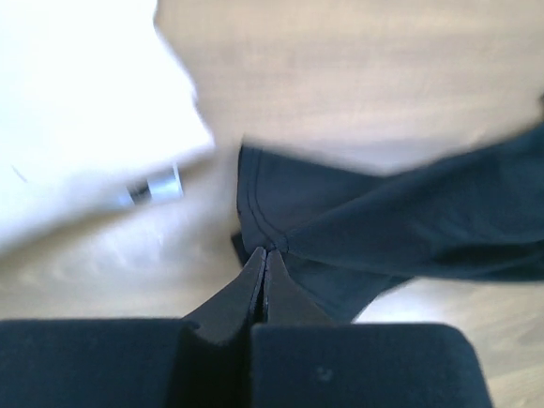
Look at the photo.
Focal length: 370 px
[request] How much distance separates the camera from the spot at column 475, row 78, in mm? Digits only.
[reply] 394
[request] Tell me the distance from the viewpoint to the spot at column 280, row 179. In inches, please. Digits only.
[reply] 13
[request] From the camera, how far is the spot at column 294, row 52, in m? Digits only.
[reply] 0.36
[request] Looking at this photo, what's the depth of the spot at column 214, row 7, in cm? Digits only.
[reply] 34
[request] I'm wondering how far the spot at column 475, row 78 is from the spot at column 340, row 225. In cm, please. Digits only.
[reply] 24
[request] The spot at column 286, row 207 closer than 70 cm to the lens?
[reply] yes
